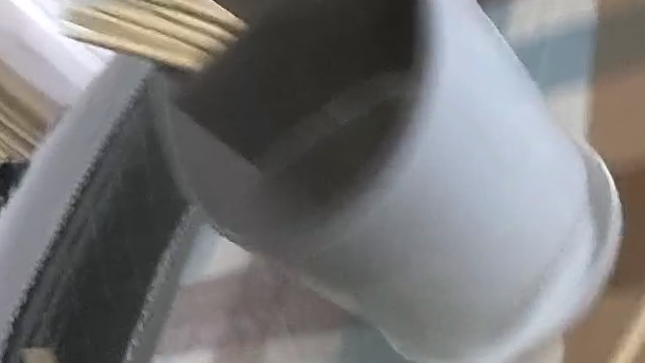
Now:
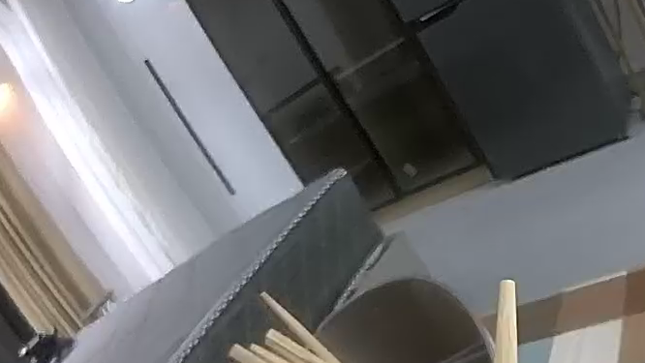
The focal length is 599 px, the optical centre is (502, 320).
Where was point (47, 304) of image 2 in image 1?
[5, 139]
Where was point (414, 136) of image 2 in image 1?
out of view
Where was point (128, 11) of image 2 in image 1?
out of view
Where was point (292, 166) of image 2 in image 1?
out of view
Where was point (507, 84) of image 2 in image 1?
out of view
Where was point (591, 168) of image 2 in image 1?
out of view
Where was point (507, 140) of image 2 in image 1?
out of view
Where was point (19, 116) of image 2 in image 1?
out of view
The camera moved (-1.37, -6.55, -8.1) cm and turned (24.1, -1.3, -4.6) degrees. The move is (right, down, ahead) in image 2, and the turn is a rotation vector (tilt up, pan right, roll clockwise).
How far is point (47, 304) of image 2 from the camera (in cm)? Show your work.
Match in image 1: (5, 139)
Lens distortion: too large to triangulate
Depth by eye ≈ 334.1 cm
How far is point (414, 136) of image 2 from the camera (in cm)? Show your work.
Match in image 1: out of view, so can't triangulate
Depth by eye ≈ 215.0 cm
